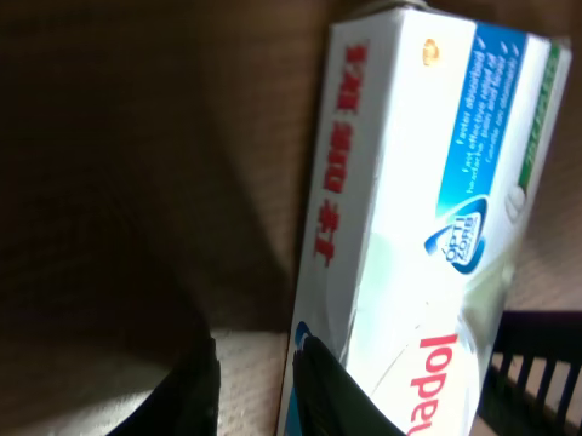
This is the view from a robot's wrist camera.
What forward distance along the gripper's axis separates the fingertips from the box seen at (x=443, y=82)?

Approx. 7 millimeters

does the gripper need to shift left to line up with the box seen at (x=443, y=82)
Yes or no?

No

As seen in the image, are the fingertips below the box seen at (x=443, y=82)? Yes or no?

Yes

